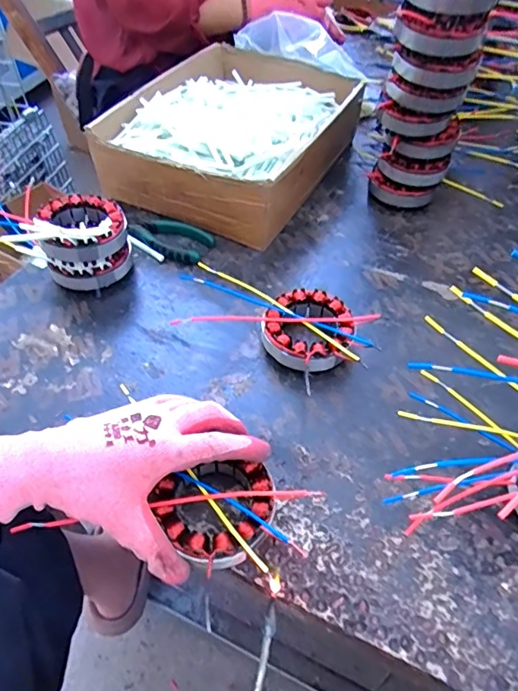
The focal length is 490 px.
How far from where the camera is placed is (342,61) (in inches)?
26.41

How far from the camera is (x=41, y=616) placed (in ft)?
1.508

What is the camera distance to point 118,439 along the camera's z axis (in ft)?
1.042

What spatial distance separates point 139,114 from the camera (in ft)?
1.967

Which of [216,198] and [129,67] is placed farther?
[129,67]

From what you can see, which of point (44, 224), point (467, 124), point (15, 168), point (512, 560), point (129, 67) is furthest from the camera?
point (15, 168)

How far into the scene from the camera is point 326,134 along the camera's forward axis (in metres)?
0.586

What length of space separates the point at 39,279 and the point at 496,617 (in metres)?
0.507

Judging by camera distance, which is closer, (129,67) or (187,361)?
(187,361)

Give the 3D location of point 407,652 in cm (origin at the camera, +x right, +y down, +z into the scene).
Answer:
(9.4, 19.5, 31.4)

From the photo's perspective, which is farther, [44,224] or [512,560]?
[44,224]

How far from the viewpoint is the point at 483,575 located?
0.345m

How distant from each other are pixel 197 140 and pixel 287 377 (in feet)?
0.949

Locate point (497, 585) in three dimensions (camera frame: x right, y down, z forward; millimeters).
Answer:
(165, 166, 341)

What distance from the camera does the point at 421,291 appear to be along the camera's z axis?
1.758 ft

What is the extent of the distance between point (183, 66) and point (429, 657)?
71.7 centimetres

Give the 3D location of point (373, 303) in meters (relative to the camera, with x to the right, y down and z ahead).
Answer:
(0.122, -0.045, 0.526)

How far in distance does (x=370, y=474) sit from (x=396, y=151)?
386 mm

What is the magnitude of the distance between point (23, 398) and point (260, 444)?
0.226 m

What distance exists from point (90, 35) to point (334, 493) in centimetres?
94.7

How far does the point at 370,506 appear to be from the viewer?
376mm

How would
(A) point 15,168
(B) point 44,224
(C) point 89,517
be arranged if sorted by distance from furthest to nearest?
(A) point 15,168
(B) point 44,224
(C) point 89,517

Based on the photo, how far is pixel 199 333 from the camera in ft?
1.596
